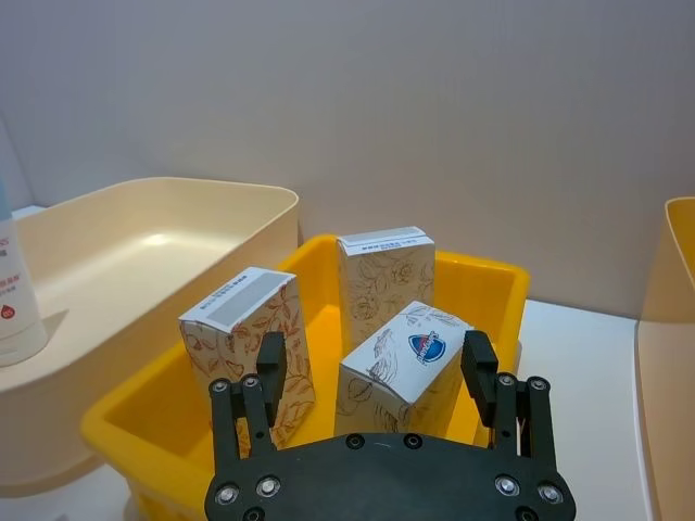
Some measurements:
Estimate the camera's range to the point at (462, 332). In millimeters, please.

194 mm

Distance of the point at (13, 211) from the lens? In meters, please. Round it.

0.67 m

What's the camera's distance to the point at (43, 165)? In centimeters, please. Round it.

66 cm

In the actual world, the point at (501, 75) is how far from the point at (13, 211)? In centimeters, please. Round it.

74 cm

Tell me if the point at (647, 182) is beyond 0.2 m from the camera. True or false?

true

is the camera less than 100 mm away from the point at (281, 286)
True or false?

false

